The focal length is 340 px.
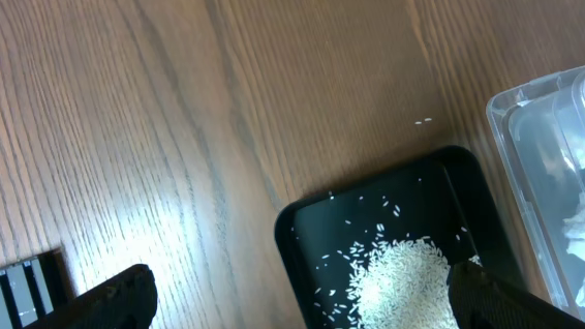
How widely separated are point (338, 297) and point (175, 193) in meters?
0.177

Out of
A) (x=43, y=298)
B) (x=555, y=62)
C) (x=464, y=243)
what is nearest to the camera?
(x=43, y=298)

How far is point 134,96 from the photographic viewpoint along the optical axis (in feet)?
1.030

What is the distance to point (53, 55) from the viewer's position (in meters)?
0.313

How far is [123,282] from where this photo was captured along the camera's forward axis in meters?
0.081

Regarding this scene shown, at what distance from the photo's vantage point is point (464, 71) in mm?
336

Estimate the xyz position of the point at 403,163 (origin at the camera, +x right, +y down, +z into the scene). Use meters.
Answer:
(0.108, -0.001, 0.322)

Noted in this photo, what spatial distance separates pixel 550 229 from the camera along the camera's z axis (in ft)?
1.030

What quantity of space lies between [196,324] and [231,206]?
0.355 ft

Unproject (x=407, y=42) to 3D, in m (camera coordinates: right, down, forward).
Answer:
(0.117, -0.123, 0.335)

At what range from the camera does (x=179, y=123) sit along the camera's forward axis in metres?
0.314

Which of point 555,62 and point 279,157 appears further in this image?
point 555,62

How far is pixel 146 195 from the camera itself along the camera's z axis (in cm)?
30.7

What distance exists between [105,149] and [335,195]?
8.43 inches

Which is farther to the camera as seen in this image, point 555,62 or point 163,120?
point 555,62

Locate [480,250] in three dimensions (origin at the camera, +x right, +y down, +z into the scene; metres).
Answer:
(0.178, 0.082, 0.313)

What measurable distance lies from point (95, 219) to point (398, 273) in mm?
280

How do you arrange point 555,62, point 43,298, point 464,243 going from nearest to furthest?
point 43,298, point 464,243, point 555,62

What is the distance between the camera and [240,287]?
0.305 m

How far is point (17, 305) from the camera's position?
0.905ft

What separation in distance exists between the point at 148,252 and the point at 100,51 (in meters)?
0.192

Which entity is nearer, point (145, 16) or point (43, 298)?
point (43, 298)

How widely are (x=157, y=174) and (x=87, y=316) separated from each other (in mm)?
257
